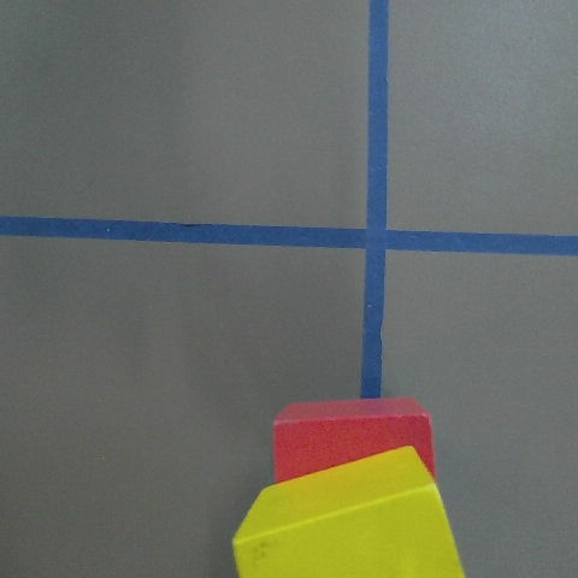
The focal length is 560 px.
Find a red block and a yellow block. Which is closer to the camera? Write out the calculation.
Red block: at (322, 434), depth ≈ 17.8 cm
Yellow block: at (361, 518), depth ≈ 14.0 cm
Compare the depths: 14.0 < 17.8
Closer to the camera: yellow block
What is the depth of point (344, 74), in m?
0.29
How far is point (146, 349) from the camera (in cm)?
28.1
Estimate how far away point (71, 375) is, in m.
0.28
